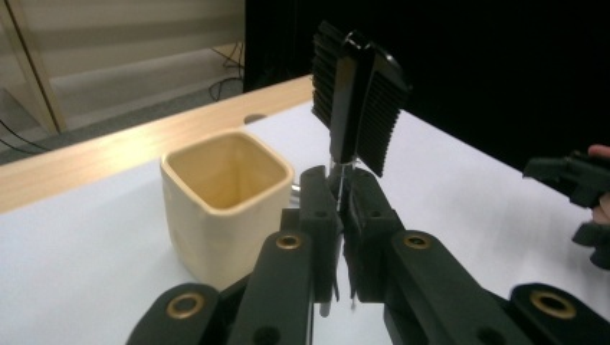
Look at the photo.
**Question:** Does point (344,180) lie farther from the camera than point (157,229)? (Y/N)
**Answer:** N

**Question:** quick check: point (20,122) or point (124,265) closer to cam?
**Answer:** point (124,265)

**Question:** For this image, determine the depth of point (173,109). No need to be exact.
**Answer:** roughly 163 cm

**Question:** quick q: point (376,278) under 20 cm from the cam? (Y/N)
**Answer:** Y

